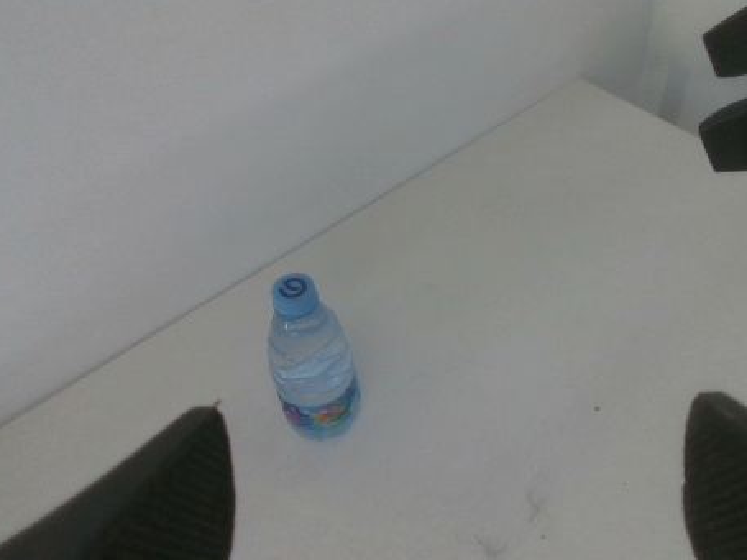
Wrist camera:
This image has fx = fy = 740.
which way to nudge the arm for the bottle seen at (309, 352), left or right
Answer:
left
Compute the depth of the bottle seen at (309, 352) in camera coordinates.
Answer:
54.2 centimeters
